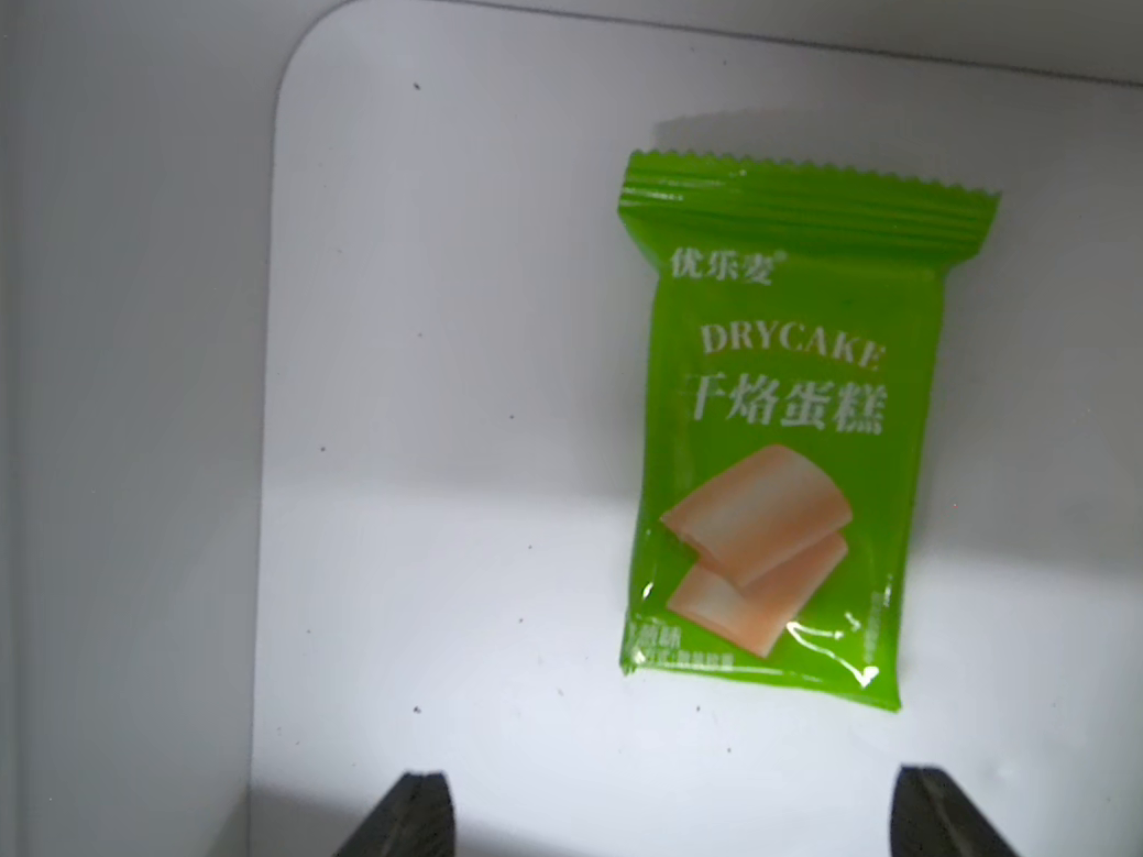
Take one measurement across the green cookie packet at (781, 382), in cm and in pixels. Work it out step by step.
Physical span ≈ 7.9 cm
Edges: (737, 680), (814, 164)
Apparent span = √((814 - 737)² + (680 - 164)²) = 522 px
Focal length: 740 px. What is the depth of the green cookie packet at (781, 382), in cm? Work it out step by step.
Depth = focal length · physical span / apparent span = 740 · 7.9 / 522 = 11.2 cm
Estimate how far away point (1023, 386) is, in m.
0.12
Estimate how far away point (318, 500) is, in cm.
14.4
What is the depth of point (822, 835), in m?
0.14
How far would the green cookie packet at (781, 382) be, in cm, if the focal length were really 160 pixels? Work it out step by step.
Depth = focal length · physical span / apparent span = 160 · 7.9 / 522 = 2.4 cm
